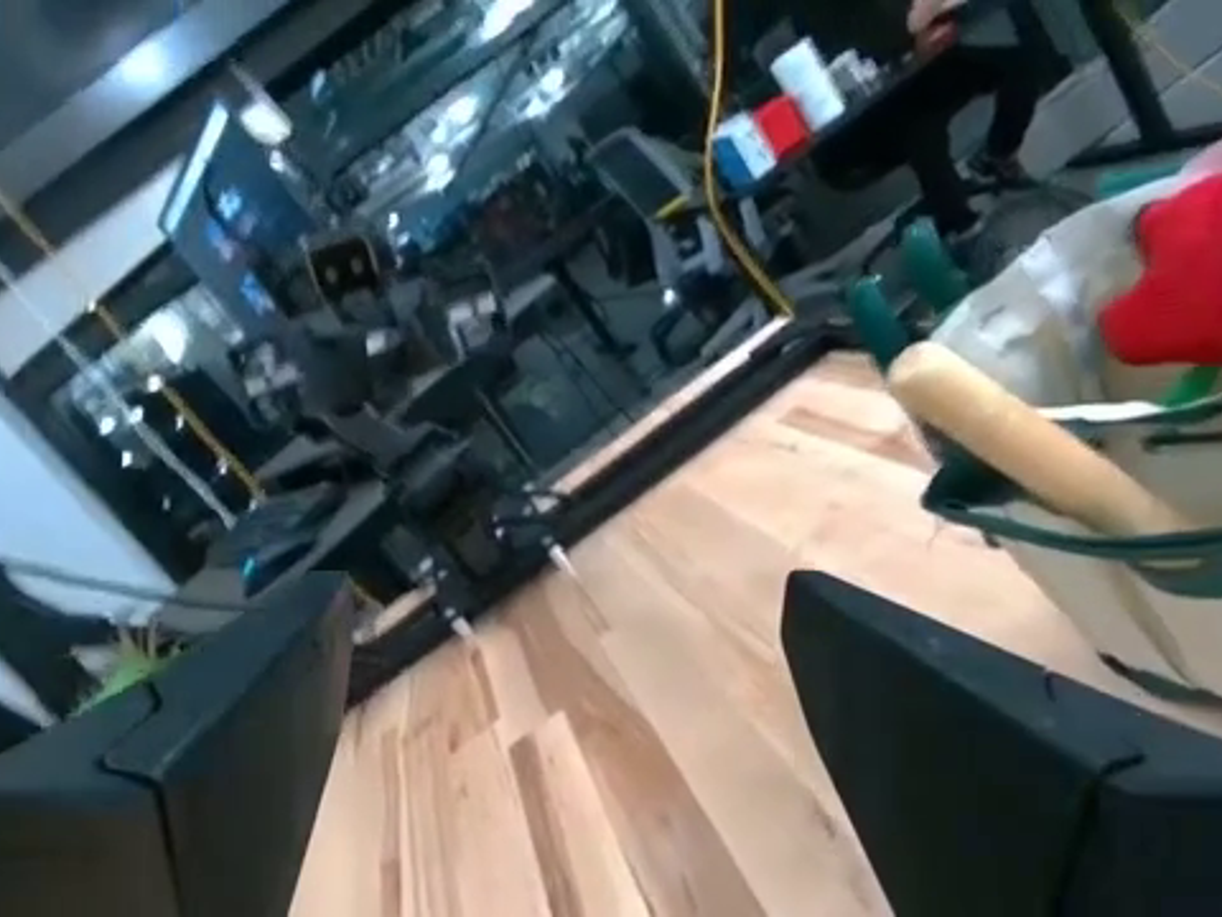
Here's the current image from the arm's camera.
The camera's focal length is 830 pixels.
If we cropped this photo down to only its left half, would the wooden handle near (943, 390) still be in it?
Answer: No
If I pad the canvas so the wooden handle ends up centred, which side needs no padding, left or right?
Answer: Left
